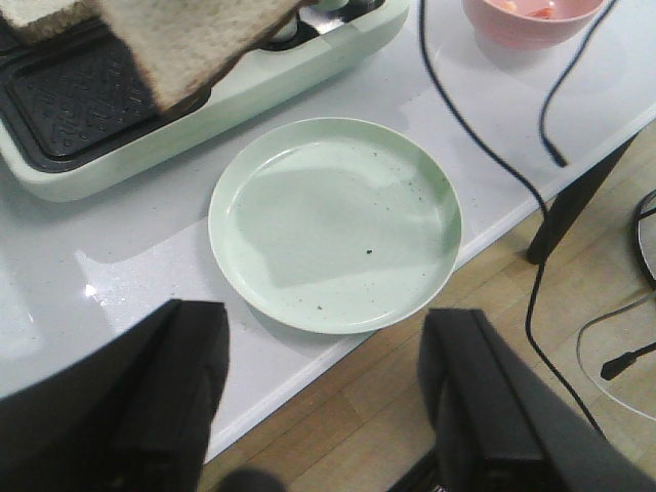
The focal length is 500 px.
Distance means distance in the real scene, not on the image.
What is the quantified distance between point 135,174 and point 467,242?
26.5cm

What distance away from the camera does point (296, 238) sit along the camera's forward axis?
0.373m

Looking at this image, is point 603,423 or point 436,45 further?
point 603,423

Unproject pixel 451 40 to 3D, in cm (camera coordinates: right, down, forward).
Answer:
(12.2, -18.2, 50.2)

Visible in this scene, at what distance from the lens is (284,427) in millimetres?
1034

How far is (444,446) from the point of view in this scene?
0.093m

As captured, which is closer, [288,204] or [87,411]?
[87,411]

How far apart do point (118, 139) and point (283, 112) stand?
0.147 meters

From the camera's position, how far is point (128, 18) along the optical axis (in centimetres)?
25.5

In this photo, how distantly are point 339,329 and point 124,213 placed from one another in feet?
0.614

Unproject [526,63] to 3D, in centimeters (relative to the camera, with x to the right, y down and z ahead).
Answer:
(19.0, -15.4, 48.8)

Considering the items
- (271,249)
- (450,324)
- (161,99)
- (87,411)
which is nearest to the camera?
(87,411)

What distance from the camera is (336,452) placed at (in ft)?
3.331

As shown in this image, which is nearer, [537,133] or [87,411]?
[87,411]

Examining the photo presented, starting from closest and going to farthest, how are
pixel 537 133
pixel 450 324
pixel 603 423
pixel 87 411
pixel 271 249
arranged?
pixel 87 411
pixel 450 324
pixel 271 249
pixel 537 133
pixel 603 423

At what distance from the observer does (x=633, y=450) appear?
1.075m

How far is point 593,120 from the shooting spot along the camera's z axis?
1.484ft

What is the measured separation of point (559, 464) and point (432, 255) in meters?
0.302

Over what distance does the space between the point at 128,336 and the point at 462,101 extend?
41.9cm

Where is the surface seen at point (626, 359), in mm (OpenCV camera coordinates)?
(687, 314, 1169)

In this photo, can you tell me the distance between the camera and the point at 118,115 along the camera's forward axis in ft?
1.189

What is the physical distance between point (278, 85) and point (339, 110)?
0.072 metres

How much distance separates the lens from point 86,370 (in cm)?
8.1
